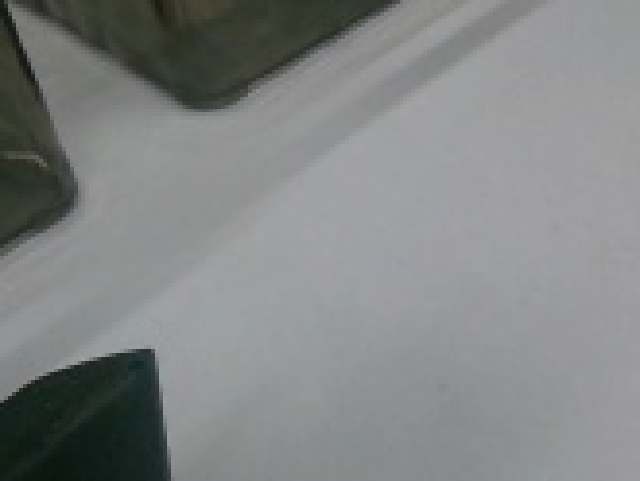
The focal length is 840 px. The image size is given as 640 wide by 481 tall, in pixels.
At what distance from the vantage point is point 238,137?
0.22 m

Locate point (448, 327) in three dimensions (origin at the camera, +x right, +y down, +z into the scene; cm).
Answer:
(2.6, 1.8, 16.8)

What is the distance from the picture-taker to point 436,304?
173 mm

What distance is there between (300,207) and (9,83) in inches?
2.40

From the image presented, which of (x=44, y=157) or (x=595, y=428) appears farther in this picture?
(x=44, y=157)

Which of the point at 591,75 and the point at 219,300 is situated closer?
the point at 219,300

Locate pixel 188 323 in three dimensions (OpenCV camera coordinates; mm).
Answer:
(-25, 17, 175)

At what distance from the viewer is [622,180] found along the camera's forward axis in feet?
0.64

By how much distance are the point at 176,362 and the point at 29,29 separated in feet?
0.42

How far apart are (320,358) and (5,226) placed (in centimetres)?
7.3

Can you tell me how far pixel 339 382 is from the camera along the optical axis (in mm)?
161

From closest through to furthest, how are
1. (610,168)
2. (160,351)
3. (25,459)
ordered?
(25,459) < (160,351) < (610,168)

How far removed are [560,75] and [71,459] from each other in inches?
7.27

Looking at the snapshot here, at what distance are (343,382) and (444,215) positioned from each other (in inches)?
1.98

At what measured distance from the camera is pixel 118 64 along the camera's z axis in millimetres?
241

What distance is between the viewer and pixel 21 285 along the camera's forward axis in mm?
187

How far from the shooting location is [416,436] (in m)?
0.15

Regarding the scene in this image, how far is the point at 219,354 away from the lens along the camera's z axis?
0.17m

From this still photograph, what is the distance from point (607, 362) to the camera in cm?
15.8

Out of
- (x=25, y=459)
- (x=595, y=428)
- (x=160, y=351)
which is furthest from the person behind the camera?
(x=160, y=351)

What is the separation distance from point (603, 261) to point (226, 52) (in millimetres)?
104

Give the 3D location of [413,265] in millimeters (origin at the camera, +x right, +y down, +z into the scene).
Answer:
(20, 5, 181)

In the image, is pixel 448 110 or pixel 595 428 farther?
pixel 448 110
